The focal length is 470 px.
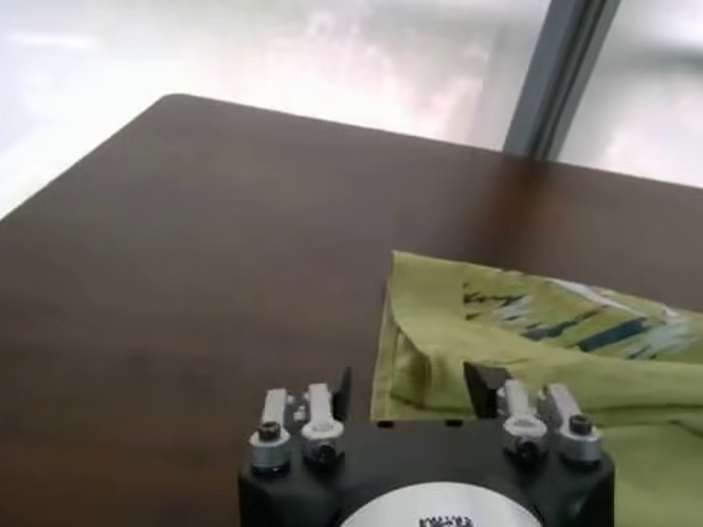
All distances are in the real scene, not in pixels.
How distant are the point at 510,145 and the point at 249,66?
1.440 ft

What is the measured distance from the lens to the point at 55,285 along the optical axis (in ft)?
0.972

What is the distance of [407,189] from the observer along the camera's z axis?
449 millimetres

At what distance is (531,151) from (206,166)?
56.6 cm

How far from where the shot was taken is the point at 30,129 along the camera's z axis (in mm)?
773

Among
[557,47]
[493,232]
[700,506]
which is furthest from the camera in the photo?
[557,47]

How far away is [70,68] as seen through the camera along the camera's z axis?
722 millimetres

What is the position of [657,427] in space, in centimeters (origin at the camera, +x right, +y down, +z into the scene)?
(18.5, 9.9, 26.6)

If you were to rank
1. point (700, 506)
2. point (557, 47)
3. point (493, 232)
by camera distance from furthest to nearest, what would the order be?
point (557, 47)
point (493, 232)
point (700, 506)

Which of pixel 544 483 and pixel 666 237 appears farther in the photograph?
pixel 666 237

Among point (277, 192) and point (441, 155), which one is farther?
point (441, 155)

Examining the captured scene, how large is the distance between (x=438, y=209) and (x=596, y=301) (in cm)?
15.7

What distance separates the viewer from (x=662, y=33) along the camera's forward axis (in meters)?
0.678

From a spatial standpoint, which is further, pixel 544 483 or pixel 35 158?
pixel 35 158

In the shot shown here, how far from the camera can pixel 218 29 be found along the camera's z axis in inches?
27.34

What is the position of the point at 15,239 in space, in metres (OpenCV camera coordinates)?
(-0.218, -0.015, 0.325)

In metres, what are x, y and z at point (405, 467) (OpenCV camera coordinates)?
(0.017, 0.061, 0.141)

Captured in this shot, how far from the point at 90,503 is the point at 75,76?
0.711 meters

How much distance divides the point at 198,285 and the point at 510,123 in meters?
0.636

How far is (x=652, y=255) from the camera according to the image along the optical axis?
40.4 centimetres

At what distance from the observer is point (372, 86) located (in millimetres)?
739

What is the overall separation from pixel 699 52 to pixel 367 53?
20.58 inches

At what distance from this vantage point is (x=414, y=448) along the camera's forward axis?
0.150 metres
